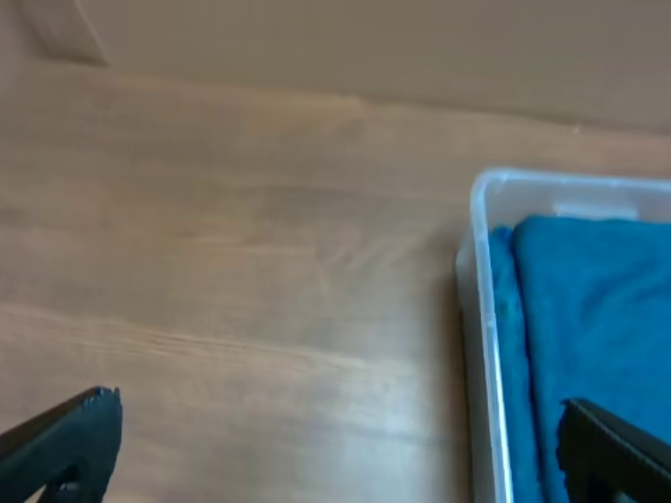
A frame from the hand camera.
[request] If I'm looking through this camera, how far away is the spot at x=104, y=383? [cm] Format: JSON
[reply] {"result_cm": 46.8}
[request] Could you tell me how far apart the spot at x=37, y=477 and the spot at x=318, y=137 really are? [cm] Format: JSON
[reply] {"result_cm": 58.4}
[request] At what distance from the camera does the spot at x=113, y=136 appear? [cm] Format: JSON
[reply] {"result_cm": 61.3}
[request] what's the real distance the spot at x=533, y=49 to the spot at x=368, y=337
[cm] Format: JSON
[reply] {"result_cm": 41.1}
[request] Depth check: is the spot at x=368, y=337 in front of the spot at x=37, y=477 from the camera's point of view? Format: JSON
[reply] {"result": false}
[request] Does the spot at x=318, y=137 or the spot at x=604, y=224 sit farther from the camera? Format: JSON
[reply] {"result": "spot at x=318, y=137"}
